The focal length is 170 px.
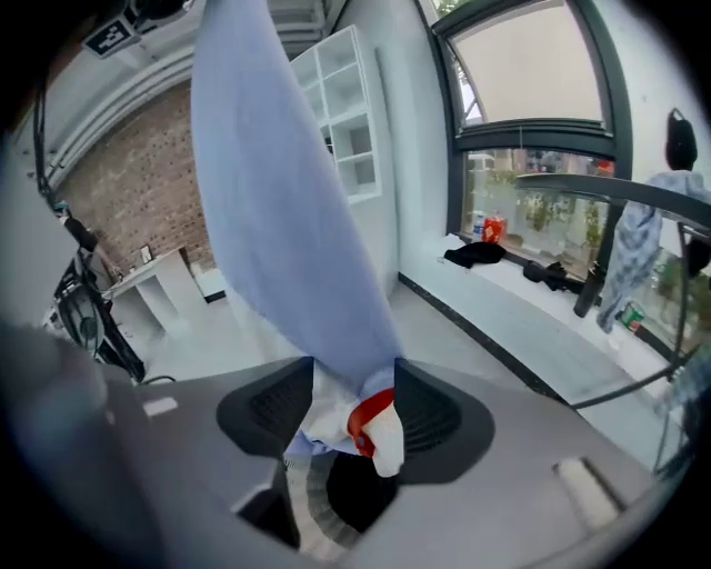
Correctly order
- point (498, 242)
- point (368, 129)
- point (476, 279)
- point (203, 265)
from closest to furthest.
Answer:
point (476, 279) → point (498, 242) → point (368, 129) → point (203, 265)

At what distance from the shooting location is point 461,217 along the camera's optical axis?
1043 millimetres

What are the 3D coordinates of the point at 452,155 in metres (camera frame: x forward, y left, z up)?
(0.816, -0.594, 0.766)

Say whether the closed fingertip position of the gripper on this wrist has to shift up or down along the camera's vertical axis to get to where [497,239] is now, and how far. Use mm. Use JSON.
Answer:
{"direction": "up", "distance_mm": 284}

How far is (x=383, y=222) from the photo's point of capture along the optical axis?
100.5 centimetres

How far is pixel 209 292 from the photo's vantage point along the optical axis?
1589 mm

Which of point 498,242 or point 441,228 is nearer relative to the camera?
point 498,242

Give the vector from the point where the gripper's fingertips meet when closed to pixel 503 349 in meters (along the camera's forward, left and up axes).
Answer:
(0.529, -0.735, -0.300)

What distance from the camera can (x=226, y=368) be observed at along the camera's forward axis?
0.865 metres

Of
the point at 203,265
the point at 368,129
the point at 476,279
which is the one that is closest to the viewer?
the point at 476,279

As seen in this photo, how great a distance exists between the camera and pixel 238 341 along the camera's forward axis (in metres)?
1.065

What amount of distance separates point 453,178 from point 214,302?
2550 mm

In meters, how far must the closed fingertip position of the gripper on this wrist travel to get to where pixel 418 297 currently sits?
1.222

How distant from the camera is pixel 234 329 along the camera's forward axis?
3.891 feet

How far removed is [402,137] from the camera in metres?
0.819

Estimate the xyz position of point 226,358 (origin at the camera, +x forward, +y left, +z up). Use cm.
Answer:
(93.6, 91.8, -56.2)

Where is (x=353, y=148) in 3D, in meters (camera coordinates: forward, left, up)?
(1.038, 0.022, 0.944)

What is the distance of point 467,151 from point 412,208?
522mm

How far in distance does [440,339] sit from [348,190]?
1.127 m

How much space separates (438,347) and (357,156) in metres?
1.191

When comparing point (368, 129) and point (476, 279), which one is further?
point (368, 129)

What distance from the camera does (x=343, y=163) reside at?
98.4 cm

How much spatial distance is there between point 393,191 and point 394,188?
3.3 cm

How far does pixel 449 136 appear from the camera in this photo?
75.6 cm

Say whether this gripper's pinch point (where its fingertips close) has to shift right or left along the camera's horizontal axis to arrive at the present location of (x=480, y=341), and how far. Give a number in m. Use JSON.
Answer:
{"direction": "right", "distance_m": 0.691}

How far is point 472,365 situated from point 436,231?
2.761 ft

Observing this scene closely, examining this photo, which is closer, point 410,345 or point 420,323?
point 410,345
